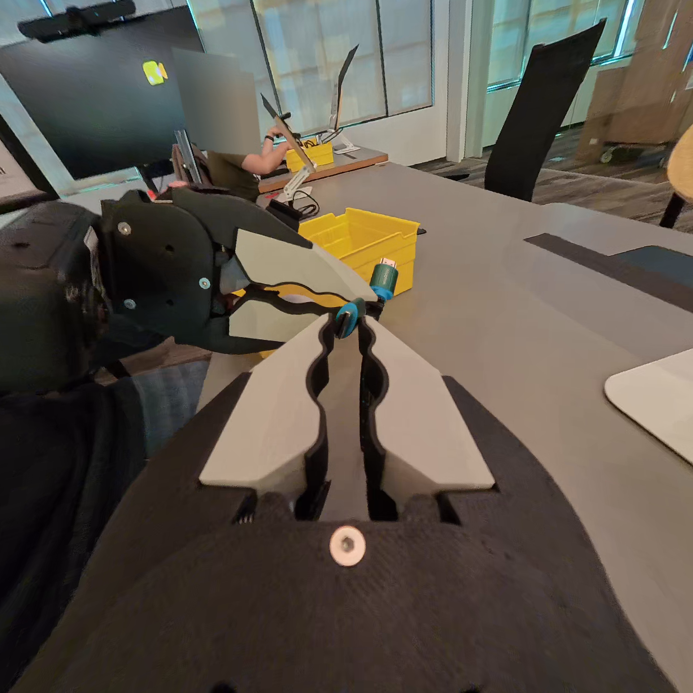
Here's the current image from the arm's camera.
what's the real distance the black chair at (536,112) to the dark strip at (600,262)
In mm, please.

863

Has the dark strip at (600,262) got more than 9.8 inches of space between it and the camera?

Yes.

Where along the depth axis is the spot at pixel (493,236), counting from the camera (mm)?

582

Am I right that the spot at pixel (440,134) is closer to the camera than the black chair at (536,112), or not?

No.

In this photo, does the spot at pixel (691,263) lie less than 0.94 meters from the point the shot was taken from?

Yes.

